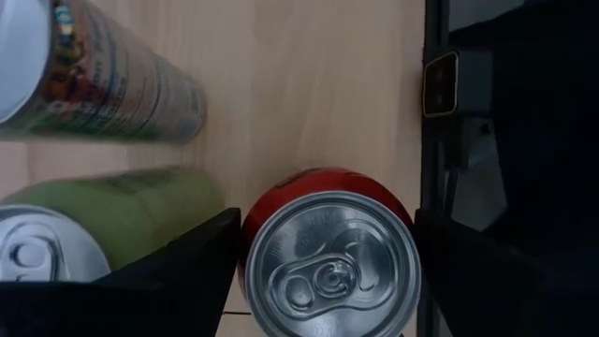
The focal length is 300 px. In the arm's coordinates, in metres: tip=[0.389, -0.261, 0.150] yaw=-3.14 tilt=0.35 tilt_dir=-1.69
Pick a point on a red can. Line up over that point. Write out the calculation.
Red can: pixel (327, 262)
Spot straight below the gripper: (329, 224)
Error right in the picture ≈ -0.003 m
Error up in the picture ≈ -0.009 m
Picture right, in the arm's axes = (cos(yaw), sin(yaw)) = (cos(-3.14), sin(-3.14)) = (-1.000, -0.002)
Picture up, in the arm's axes = (-sin(yaw), cos(yaw)) = (0.002, -1.000)
Move = error right × picture right + error up × picture up = -0.003 × (-1.000, -0.002) + (-0.009) × (0.002, -1.000) = (0.003, 0.009) m
New position = tip + move = (0.389, -0.261) + (0.003, 0.009) = (0.392, -0.252) m
Length of the move = √(0.003² + 0.009²) = 0.009 m
Lined up to begin with (within 0.02 m)? 0.009 < 0.02, so yes
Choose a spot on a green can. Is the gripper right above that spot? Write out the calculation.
Green can: pixel (123, 202)
Spot straight below the gripper: (329, 224)
Error right in the picture ≈ -0.074 m
Error up in the picture ≈ 0.008 m
Picture right, in the arm's axes = (cos(yaw), sin(yaw)) = (cos(-3.14), sin(-3.14)) = (-1.000, -0.002)
Picture up, in the arm's axes = (-sin(yaw), cos(yaw)) = (0.002, -1.000)
Move = error right × picture right + error up × picture up = -0.074 × (-1.000, -0.002) + 0.008 × (0.002, -1.000) = (0.074, -0.008) m
New position = tip + move = (0.389, -0.261) + (0.074, -0.008) = (0.463, -0.269) m
Length of the move = √(0.074² + (-0.008)²) = 0.074 m
Lined up (within 0.02 m)? 0.074 ≥ 0.02, so no
